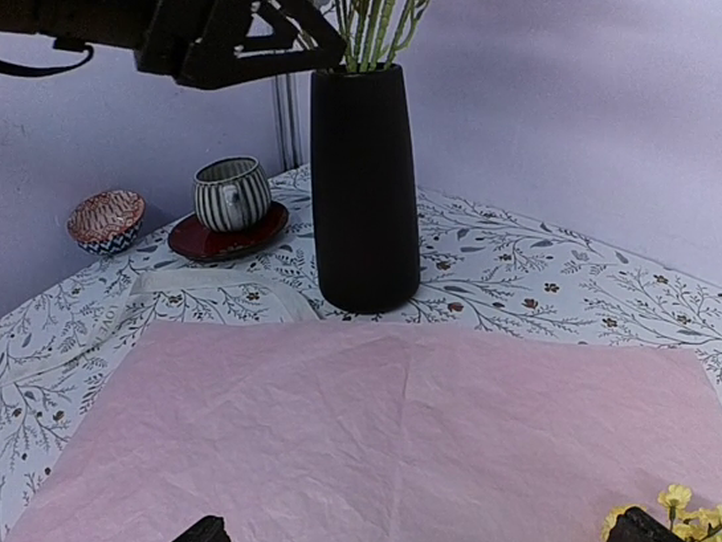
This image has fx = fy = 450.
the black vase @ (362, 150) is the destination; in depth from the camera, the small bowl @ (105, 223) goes closer
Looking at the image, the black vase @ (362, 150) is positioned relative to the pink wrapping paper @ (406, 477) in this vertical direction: up.
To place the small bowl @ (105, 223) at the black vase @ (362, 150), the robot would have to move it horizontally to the right in the image.
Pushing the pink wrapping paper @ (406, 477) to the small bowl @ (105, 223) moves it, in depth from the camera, farther
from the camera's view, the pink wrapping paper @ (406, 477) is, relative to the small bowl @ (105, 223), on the right.
